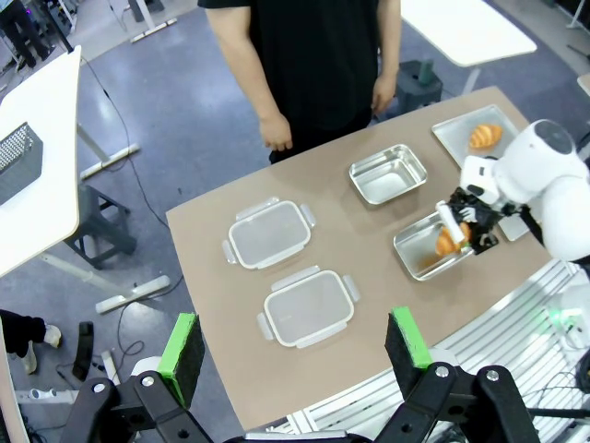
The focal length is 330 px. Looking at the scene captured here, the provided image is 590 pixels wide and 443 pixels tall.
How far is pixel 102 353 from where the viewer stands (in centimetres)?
154.0

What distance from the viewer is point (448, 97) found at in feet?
6.875

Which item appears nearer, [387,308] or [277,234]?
[387,308]

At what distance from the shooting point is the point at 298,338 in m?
0.724

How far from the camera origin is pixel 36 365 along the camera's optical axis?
153.1cm

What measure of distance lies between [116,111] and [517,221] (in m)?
2.653

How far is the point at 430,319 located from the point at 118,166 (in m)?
2.120

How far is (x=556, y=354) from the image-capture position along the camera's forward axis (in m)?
0.753

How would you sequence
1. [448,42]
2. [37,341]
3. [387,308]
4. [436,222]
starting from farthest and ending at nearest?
[37,341]
[448,42]
[436,222]
[387,308]

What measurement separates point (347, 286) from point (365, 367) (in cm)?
19.3

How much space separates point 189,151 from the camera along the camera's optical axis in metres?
2.040

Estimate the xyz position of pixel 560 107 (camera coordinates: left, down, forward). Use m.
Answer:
(-2.230, -0.996, 2.035)

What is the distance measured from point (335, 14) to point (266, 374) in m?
0.812

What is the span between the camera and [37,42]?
266.1 cm

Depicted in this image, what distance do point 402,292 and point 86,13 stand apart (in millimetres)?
4994

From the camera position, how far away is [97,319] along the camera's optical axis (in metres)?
1.652

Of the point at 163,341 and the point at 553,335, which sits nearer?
the point at 553,335

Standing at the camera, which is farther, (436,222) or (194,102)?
(194,102)

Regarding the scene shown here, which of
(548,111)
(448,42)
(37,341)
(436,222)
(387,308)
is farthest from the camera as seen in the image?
(548,111)

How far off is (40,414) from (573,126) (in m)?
4.401

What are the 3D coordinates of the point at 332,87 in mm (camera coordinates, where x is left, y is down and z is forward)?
(-96, -354, 800)

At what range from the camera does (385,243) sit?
796 millimetres

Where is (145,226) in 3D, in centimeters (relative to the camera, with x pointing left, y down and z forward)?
(89.0, 0.1, 185.7)
